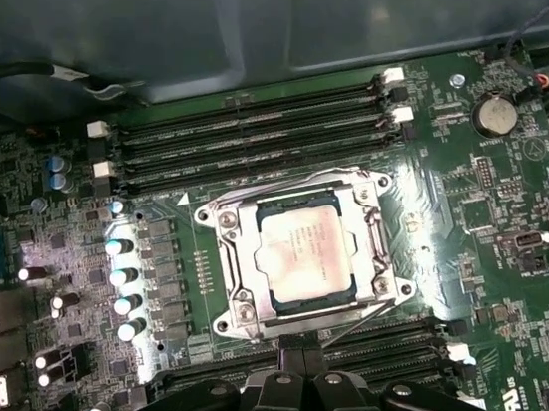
how far away is the cpu near column 299, row 244 from the camera in this shot
In cm, please. Digits only.
19.4
What's the camera-distance offset of point column 477, row 179 beyond point column 370, row 410? In cm, please. Digits only.
11.4
Tell me how far into the scene point column 164, row 150 sits, measured from the camera. In cm, please. Digits only.
20.2
Which of point column 263, row 4 and point column 481, row 47 is the camera farther from?
point column 481, row 47
Find the depth of point column 185, row 227. In cm, please. Digits only.
20.2
How far does point column 442, row 52 lie from the point of view of this shot? In cm, please. Digits only.
21.2
